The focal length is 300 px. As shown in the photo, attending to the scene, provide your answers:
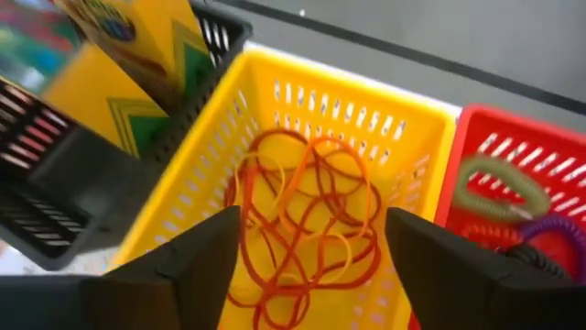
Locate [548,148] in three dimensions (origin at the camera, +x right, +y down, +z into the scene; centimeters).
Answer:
(12.3, -0.8, 14.0)

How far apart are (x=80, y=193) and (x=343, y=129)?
0.556 ft

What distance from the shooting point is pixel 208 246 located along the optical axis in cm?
7.3

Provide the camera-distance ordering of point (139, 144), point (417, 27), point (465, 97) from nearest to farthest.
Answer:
1. point (139, 144)
2. point (465, 97)
3. point (417, 27)

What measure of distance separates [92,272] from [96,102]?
106 millimetres

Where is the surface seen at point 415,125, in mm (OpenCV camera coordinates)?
(63, -21, 149)

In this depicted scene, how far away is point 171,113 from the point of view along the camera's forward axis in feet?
0.545

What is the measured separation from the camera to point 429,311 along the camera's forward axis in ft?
0.259

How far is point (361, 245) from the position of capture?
0.167m

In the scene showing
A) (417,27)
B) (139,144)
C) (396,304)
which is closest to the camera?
(396,304)

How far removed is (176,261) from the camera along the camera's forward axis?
0.064 metres

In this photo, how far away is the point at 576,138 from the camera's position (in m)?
0.132

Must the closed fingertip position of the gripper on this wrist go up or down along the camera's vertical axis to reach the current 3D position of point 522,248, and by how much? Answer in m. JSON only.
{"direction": "down", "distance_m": 0.021}

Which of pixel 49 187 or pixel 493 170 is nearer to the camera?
pixel 493 170

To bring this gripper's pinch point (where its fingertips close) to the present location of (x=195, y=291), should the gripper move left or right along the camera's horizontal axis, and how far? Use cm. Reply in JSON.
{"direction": "left", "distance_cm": 3.2}

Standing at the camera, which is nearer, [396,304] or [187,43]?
[396,304]

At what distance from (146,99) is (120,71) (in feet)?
0.063

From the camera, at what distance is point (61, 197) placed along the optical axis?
7.29 inches

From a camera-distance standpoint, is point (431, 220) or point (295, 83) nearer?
point (431, 220)

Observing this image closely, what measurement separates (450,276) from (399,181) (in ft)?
0.351

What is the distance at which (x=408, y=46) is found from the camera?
983 mm

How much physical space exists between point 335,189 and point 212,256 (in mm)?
116

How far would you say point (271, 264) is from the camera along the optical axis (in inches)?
6.66

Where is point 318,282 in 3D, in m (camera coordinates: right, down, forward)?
(0.015, 0.063, 0.160)

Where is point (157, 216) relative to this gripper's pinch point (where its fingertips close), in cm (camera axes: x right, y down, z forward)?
(-6.8, 0.3, 1.9)

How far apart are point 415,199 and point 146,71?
0.151 meters

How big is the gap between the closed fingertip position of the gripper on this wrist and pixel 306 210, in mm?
70
